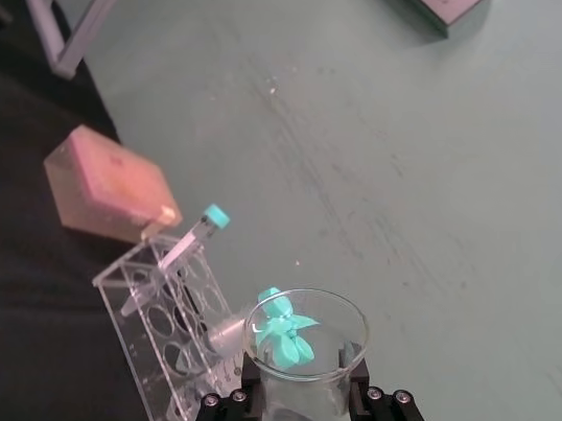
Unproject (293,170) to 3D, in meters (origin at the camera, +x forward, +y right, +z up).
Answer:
(0.767, 0.022, 0.074)

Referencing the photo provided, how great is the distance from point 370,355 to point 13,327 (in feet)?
1.702

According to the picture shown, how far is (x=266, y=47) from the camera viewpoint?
33.47 inches

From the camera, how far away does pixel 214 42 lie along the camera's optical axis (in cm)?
90.9

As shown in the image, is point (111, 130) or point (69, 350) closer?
point (69, 350)

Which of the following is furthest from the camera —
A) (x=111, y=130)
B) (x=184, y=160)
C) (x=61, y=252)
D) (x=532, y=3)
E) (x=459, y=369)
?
(x=184, y=160)

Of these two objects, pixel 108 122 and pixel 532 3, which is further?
pixel 532 3

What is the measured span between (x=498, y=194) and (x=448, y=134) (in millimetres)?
125

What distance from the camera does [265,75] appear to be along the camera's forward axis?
835mm

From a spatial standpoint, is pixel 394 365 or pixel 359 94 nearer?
pixel 394 365

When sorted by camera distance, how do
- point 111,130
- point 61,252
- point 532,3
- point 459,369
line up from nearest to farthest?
point 61,252 → point 111,130 → point 459,369 → point 532,3

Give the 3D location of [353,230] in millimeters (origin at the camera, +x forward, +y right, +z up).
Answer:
(700, 123, -34)

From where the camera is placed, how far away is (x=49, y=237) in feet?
1.123

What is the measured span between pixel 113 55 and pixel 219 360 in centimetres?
96.7

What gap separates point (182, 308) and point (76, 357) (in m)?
0.087

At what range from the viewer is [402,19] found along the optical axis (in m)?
0.746

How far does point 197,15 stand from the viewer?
3.106 feet

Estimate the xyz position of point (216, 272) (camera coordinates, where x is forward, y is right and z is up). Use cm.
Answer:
(78.3, -12.3, -11.8)

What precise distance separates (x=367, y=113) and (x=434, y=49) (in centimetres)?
15.4

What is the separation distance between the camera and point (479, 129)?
0.657 m

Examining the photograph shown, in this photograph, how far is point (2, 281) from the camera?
0.281 metres

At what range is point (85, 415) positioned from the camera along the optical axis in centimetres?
27.3

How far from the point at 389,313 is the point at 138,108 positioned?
0.718 meters
